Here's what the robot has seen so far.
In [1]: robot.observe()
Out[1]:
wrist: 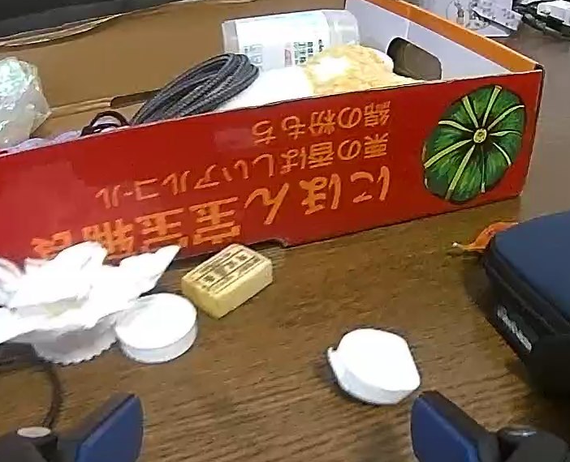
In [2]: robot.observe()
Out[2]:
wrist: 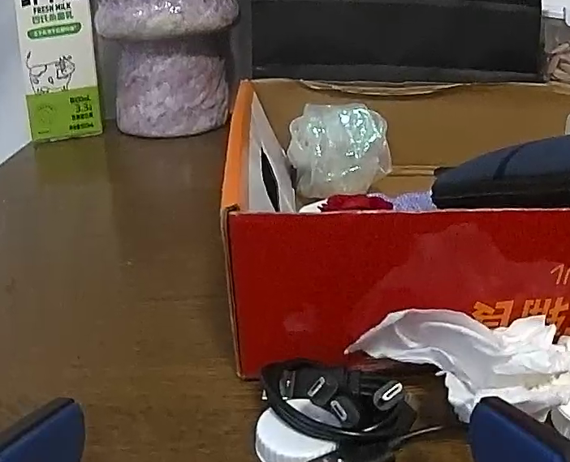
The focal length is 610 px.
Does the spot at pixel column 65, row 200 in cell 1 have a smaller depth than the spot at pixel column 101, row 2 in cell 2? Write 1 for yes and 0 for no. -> 1
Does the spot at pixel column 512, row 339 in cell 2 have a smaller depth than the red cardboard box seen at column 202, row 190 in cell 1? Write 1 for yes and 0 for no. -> 1
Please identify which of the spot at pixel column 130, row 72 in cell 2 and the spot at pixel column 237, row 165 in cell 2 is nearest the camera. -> spot at pixel column 237, row 165 in cell 2
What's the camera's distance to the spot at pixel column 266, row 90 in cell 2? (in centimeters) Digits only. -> 40.8
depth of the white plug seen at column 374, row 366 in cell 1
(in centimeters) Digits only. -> 19.4
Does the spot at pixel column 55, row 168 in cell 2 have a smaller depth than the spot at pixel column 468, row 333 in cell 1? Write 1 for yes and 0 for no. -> 0
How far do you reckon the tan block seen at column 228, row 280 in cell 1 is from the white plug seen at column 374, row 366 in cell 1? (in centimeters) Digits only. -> 7.2
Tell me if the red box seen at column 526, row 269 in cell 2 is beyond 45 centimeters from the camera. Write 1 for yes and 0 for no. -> 0
